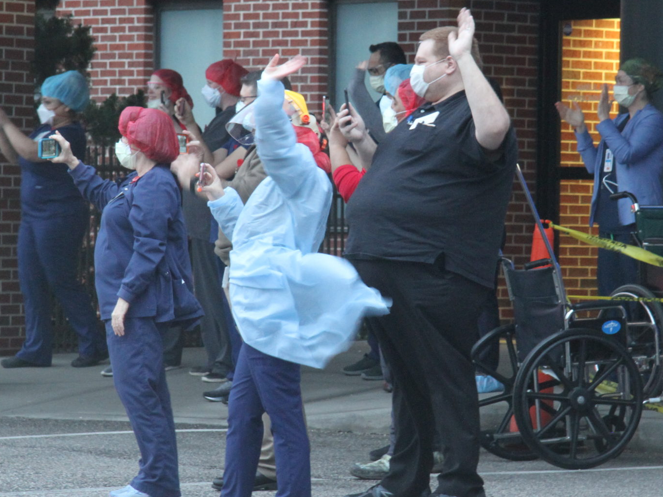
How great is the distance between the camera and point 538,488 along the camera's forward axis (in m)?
15.7

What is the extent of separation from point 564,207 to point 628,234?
8.25m

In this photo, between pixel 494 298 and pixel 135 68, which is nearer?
pixel 494 298

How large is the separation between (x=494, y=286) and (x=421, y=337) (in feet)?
2.41

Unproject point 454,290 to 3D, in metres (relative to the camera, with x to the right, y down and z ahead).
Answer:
(0.50, 0.17, 13.66)

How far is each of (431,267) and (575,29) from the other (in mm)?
15028

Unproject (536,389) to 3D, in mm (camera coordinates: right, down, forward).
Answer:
(1030, 711, 16878)

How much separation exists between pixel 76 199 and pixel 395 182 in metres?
10.6

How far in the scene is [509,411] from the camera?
17.3m

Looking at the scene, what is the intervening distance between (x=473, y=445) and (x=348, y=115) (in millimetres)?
1597

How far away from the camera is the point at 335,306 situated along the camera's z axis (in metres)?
12.8

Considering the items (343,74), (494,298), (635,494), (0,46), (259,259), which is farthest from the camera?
(343,74)

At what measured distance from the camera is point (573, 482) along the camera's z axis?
1613cm

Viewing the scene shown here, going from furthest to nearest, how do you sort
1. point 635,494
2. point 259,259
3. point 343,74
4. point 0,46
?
point 343,74
point 0,46
point 635,494
point 259,259

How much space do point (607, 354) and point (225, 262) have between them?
234 cm

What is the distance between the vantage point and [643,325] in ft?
57.6

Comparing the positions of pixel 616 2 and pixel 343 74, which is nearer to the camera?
pixel 616 2

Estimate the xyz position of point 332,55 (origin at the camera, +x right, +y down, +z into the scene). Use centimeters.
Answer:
(1, -193, 3343)

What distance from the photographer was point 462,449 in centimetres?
1373

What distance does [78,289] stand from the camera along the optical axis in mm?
24153

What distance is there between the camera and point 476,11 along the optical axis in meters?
27.4

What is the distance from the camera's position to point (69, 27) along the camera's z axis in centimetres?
2680

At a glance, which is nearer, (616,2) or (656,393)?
(656,393)
